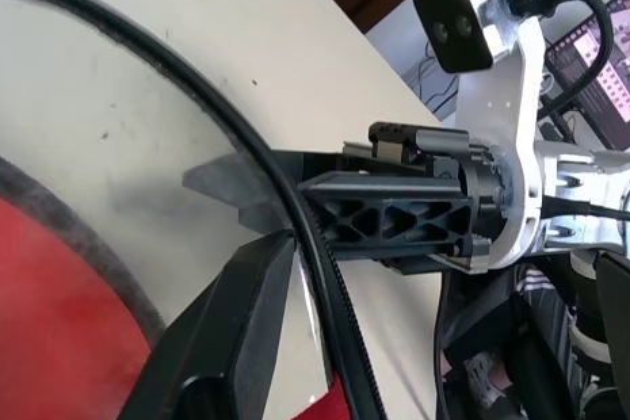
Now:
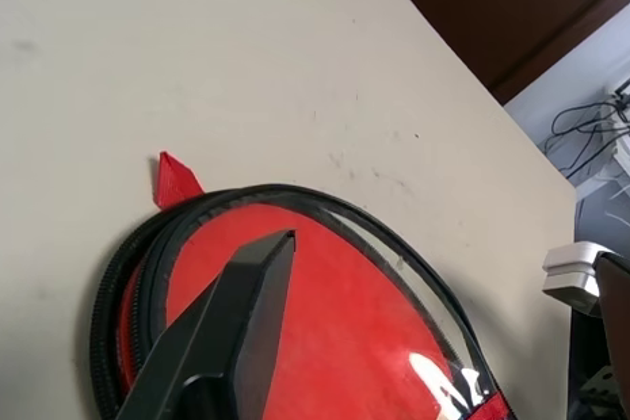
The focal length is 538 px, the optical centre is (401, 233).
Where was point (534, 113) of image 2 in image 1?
[407, 32]
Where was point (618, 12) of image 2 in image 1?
out of view
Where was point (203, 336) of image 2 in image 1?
on the gripper
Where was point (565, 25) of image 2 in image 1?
out of view
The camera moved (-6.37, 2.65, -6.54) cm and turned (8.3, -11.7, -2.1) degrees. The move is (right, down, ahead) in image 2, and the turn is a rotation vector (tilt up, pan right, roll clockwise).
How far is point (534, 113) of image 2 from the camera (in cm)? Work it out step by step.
In image 1: (407, 32)
Lens distortion: small
Corrected for the turn = (407, 32) rotated by (-8.3, 11.7, 2.1) degrees = (522, 116)
Shift in x = 522 - 534 = -12 px
Pixels from centre = 522 - 401 = 121 px
Depth = (focal length * move right - pixels from centre * move ahead) / shift = (538 * (-6.37) - 121 * (-6.54)) / (-12) = (-3427.06 - (-791.34)) / (-12) = -2635.72 / (-12) = 219.6 cm
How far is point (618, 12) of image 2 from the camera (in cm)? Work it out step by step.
In image 1: out of view, so can't triangulate
Estimated depth: about 196.5 cm
